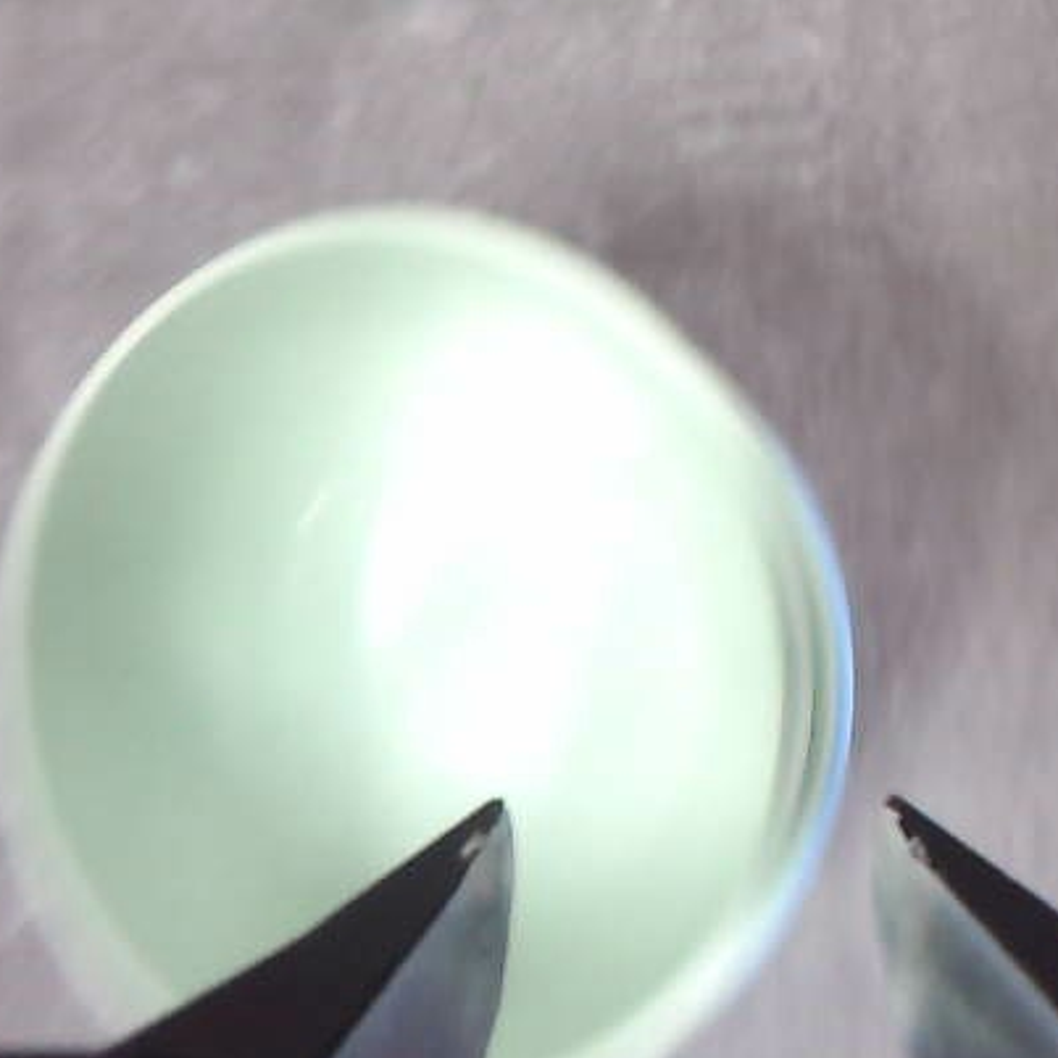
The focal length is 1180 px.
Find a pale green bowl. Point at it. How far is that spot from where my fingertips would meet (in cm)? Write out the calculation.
Where the fingertips would meet: pixel (696, 830), depth ≈ 13.4 cm
Pale green bowl: pixel (398, 532), depth ≈ 24.5 cm
Ahead = object depth - fingertip depth = 24.5 - 13.4 = 11.1 cm
Right of the fingertips ≈ -6.1 cm
Down from the fingertips ≈ -4.0 cm
Distance = √(ahead² + right² + down²) = √(11.1² + (-6.1)² + (-4.0)²) = 13.3 cm
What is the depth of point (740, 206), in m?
0.255
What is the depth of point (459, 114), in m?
0.275
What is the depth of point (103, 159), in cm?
30.3
